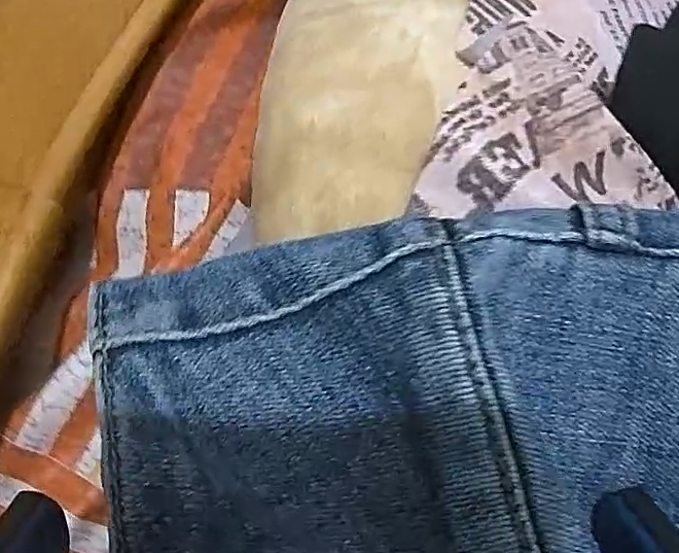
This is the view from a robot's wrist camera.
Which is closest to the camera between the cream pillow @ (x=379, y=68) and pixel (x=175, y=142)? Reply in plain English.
Going with the cream pillow @ (x=379, y=68).
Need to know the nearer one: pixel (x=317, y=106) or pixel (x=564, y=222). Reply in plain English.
Pixel (x=564, y=222) is closer to the camera.
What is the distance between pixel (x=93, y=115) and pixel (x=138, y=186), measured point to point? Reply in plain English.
My estimate is 1.4 in.
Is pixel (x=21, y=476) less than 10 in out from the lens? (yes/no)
Yes.
